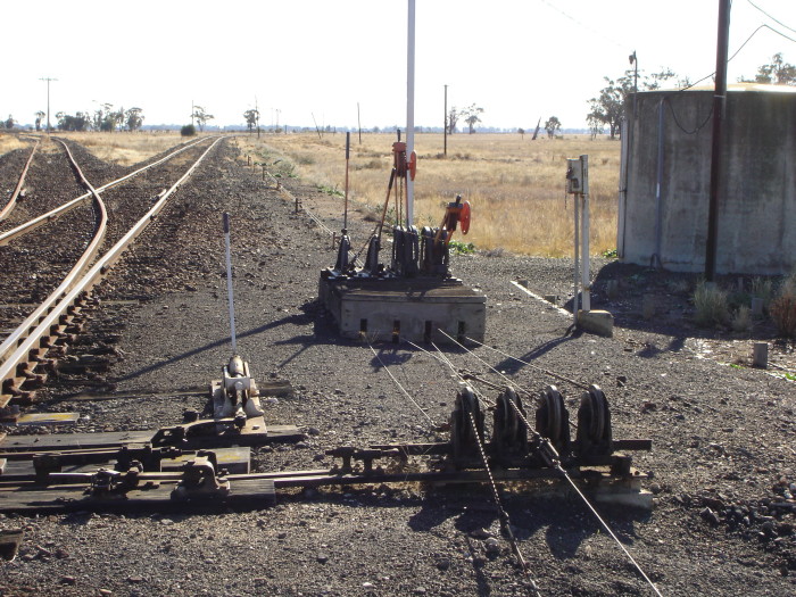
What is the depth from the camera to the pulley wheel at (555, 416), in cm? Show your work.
Edge pixels: (553, 385), (557, 451)
True size across the view ≈ 37.7 cm
Size in the image = sqrt((557 - 553)^2 + (451 - 385)^2) = 66 px
Focal length ≈ 920 px
Depth = focal length * true size / size in the image = 920 * 37.7 / 66 = 525.5 cm
